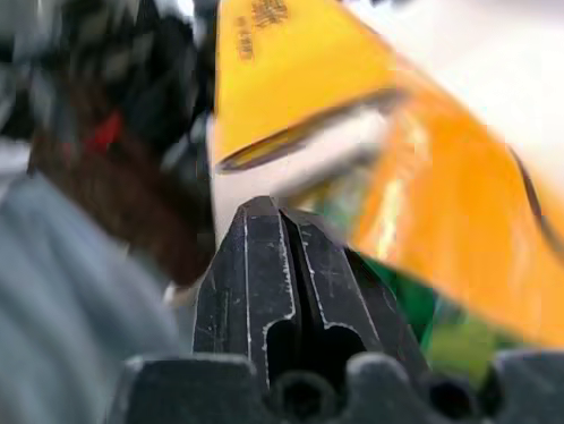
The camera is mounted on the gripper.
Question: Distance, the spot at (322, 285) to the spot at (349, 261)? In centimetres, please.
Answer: Approximately 0.9 centimetres.

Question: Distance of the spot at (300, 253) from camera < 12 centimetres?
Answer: Yes.

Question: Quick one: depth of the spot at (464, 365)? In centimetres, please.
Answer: Approximately 15.0 centimetres.

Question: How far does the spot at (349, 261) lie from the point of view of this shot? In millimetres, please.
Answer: Approximately 73 millimetres.

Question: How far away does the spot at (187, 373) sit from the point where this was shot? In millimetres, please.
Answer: Approximately 50 millimetres.

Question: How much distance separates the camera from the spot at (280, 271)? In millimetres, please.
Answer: Approximately 66 millimetres.

